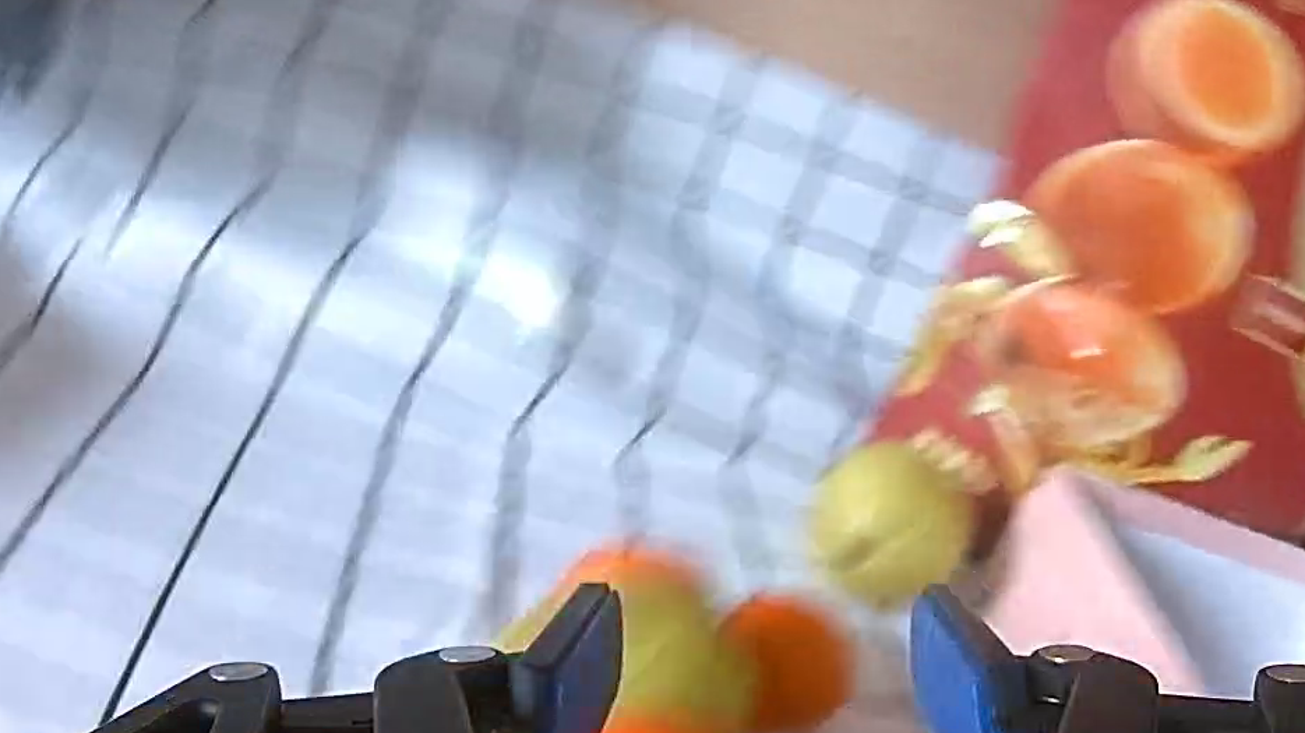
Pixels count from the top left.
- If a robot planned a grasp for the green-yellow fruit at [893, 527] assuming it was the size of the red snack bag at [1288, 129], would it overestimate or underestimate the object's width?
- Overestimate.
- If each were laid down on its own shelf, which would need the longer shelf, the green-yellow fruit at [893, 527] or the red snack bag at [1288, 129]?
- The red snack bag.
